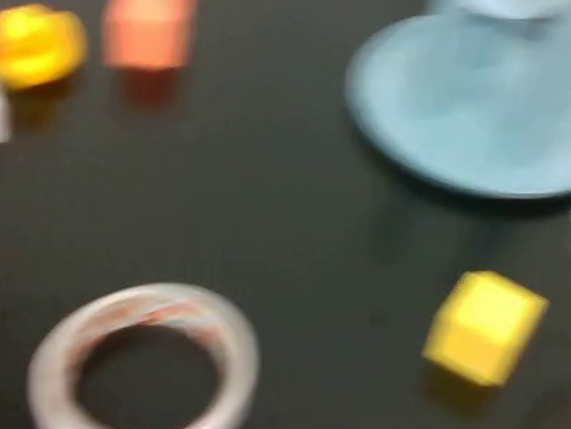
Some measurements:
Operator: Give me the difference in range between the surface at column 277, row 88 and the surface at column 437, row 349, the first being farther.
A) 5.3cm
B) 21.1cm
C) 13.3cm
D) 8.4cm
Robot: C
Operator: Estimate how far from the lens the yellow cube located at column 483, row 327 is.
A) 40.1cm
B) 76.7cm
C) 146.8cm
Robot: A
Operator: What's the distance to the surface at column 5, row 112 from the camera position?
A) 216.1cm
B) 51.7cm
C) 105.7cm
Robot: B
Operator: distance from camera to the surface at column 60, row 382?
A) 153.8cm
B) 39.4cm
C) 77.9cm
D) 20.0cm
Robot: B
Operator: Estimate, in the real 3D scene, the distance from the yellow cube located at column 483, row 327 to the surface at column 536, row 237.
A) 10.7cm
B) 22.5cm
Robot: A
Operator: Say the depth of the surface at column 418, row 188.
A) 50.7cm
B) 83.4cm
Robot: A
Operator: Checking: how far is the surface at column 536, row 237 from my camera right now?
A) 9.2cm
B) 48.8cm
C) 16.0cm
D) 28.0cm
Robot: B
